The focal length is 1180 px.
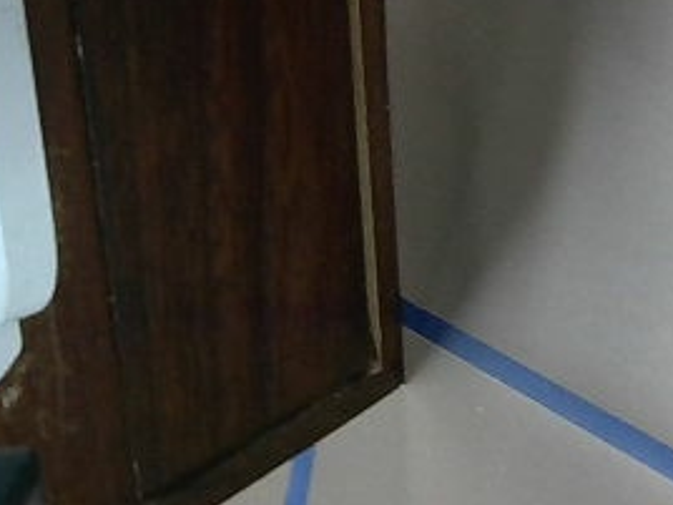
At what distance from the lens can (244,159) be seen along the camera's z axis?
31.6cm

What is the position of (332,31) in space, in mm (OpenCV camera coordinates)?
(-1, -63, 332)

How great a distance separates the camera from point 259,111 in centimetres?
31.6

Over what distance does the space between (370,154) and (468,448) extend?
0.105 m

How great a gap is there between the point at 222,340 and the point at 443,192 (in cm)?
8.5

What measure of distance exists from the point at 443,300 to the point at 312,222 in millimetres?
56

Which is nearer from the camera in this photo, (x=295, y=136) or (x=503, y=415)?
(x=295, y=136)

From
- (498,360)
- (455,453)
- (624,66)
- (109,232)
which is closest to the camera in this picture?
(109,232)

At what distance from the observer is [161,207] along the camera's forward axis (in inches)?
11.67

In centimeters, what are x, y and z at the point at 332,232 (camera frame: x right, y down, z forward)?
(-0.1, -0.6, 35.0)

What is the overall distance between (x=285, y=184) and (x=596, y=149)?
0.086 m

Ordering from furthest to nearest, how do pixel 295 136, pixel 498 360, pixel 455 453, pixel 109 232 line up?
pixel 455 453 > pixel 498 360 > pixel 295 136 > pixel 109 232

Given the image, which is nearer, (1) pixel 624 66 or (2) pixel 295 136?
(1) pixel 624 66

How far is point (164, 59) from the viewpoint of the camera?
288 mm

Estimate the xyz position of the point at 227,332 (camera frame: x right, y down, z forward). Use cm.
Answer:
(-3.0, 2.2, 32.3)

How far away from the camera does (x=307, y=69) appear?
327 mm

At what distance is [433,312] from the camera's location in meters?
0.377

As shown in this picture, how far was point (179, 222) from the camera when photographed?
0.302m

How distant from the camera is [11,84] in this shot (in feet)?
0.713

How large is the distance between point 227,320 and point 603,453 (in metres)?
0.120

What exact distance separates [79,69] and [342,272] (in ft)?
0.385

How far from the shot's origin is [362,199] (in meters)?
0.356
